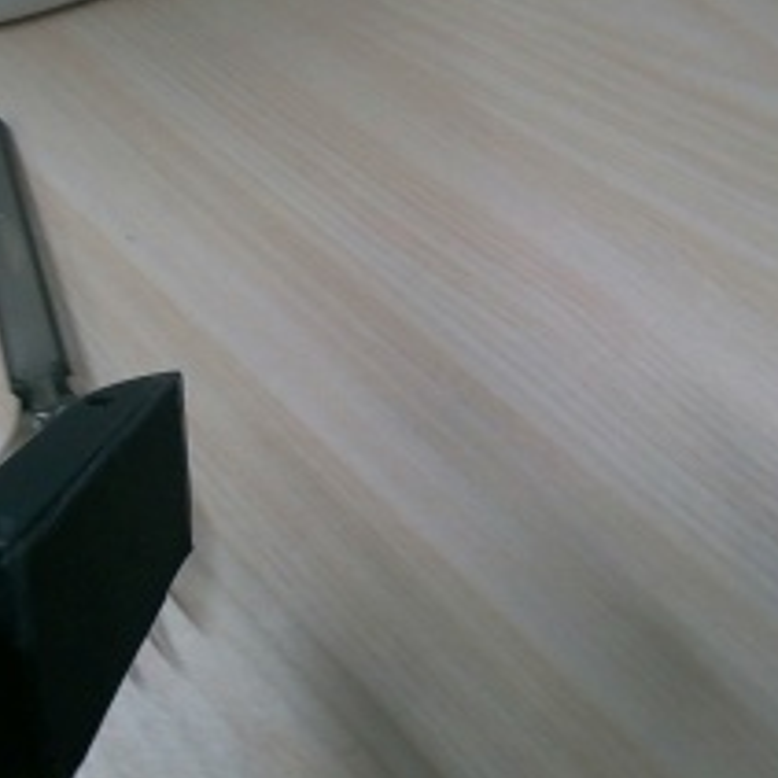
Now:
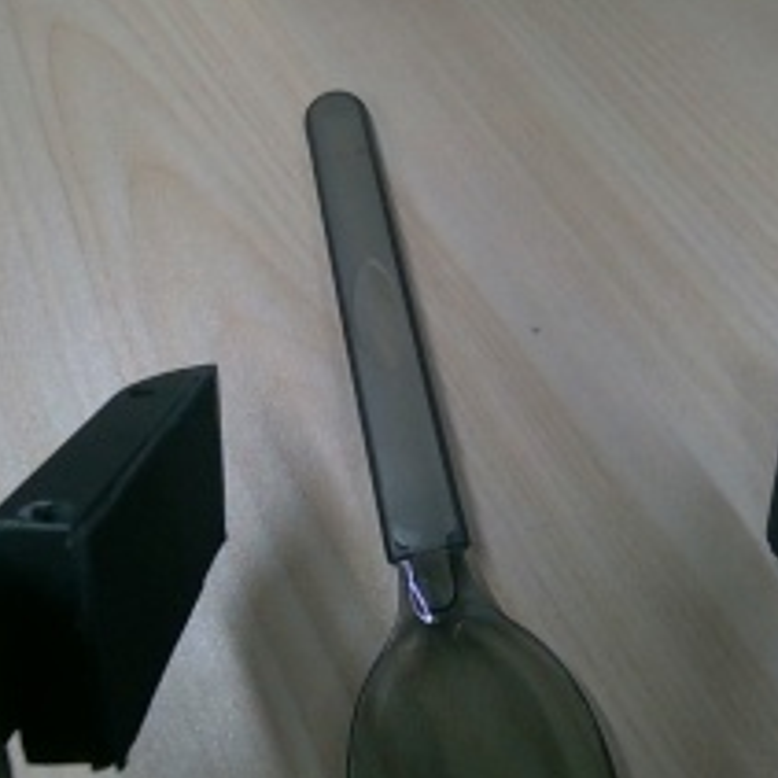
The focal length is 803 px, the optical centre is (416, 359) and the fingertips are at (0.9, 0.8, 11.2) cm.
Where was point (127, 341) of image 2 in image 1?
out of view
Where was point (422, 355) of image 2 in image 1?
[38, 264]
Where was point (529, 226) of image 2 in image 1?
[125, 175]
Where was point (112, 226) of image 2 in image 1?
out of view
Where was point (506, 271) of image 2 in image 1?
[109, 205]
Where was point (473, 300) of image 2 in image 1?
[85, 229]
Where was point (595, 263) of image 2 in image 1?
[172, 188]
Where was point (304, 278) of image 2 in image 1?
out of view
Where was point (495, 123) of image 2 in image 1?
[102, 114]
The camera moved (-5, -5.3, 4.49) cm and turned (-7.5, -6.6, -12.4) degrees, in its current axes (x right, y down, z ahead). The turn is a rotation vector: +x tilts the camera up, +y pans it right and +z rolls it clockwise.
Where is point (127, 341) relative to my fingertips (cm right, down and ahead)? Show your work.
Same point in image 1: out of view, so can't triangulate
Estimated depth ≈ 12.7 cm
Right of the camera = (x − centre x) × depth / focal length = (127 − 416) × 12.7 / 803 = -4.6 cm
Down from the camera = (y − centre y) × depth / focal length = (341 − 359) × 12.7 / 803 = -0.3 cm
Offset = (right, down, depth) − fingertips = (-4.6, -0.3, 12.7) − (0.9, 0.8, 11.2) = (-5.5, -1.1, 1.5) cm
Would the fingertips close on that exact spot? no
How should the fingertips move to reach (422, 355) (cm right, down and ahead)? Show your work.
Same point in image 1: (38, 264)
Lens distortion: small
With the camera's turn undone = (38, 264) rotated by (7.5, 6.6, 12.4) degrees = (175, 94)
Disparity in y = 94 − 355 = -261 px
Pixels from centre = 94 − 359 = -265 px
Depth = (focal length × move down − pixels from centre × move ahead) / disparity = (803 × (-5.3) − (-265) × 4.49) / (-261) = (-4255.9 − (-1189.85)) / (-261) = -3066.05 / (-261) = 11.7 cm
Right of the camera = (x − centre x) × depth / focal length = (422 − 416) × 11.7 / 803 = 0.1 cm
Down from the camera = (y − centre y) × depth / focal length = (355 − 359) × 11.7 / 803 = -0.1 cm
Offset = (right, down, depth) − fingertips = (0.1, -0.1, 11.7) − (0.9, 0.8, 11.2) = (-0.8, -0.9, 0.5) cm
Would the fingertips close on that exact spot? maybe
